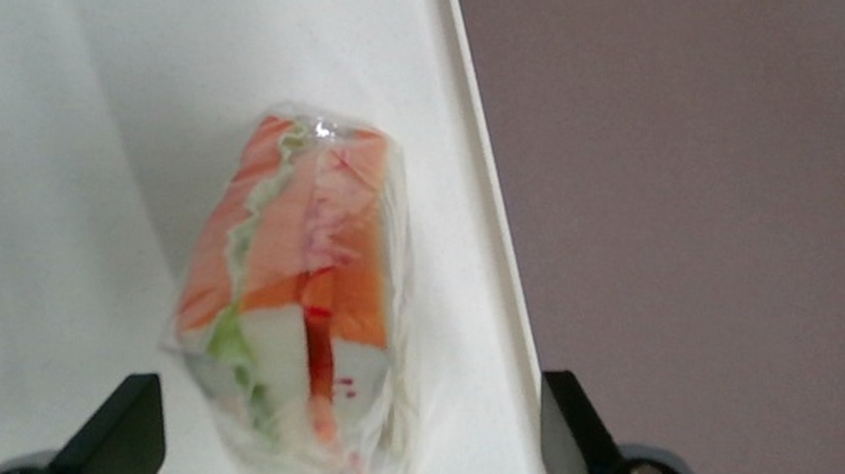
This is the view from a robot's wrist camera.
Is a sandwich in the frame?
yep
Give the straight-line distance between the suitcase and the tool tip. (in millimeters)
suitcase not visible
